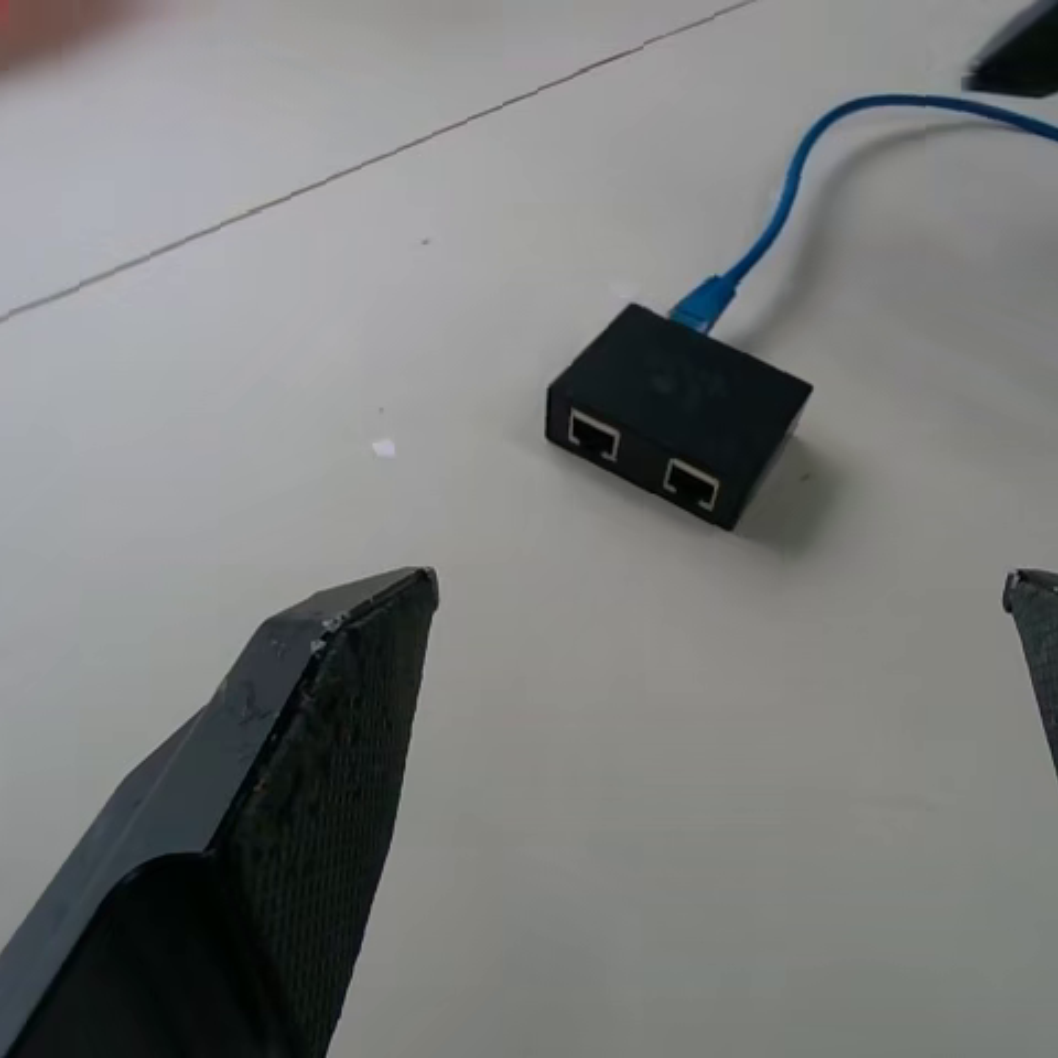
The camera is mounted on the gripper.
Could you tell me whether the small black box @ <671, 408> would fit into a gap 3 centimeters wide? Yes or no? no
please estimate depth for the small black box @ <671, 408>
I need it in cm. 21.4 centimeters
